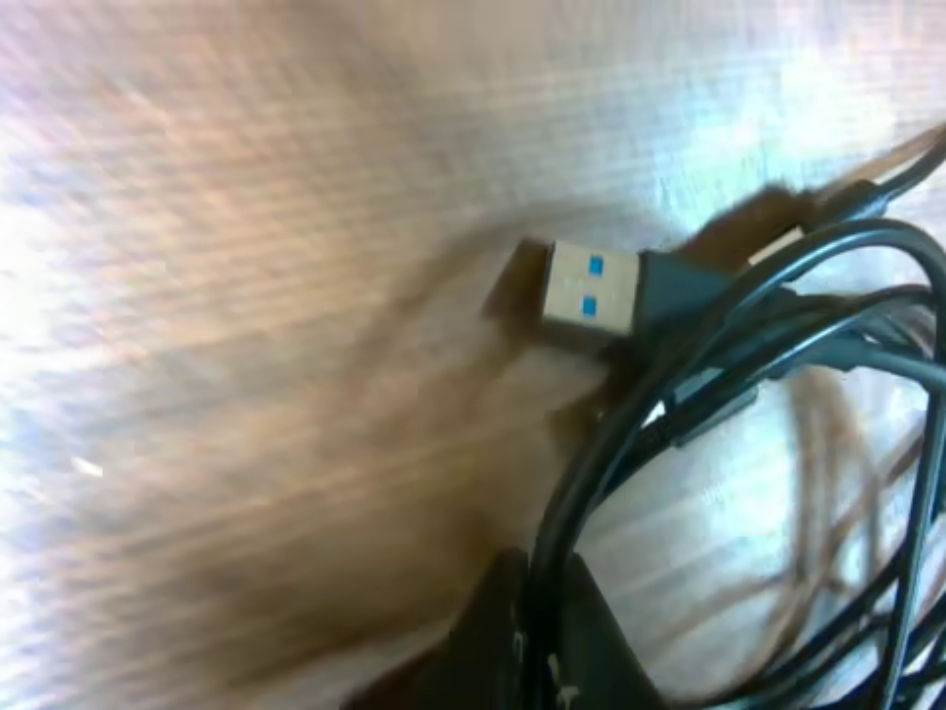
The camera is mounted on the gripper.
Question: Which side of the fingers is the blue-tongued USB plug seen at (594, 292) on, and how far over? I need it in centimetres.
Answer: right by 0.8 cm

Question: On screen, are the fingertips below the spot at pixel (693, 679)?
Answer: no

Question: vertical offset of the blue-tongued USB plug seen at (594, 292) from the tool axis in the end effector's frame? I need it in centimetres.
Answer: up by 4.1 cm

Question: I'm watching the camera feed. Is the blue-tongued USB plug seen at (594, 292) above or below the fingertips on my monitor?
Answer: above

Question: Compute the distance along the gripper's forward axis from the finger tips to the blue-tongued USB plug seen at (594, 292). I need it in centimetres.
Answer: 1.3 cm

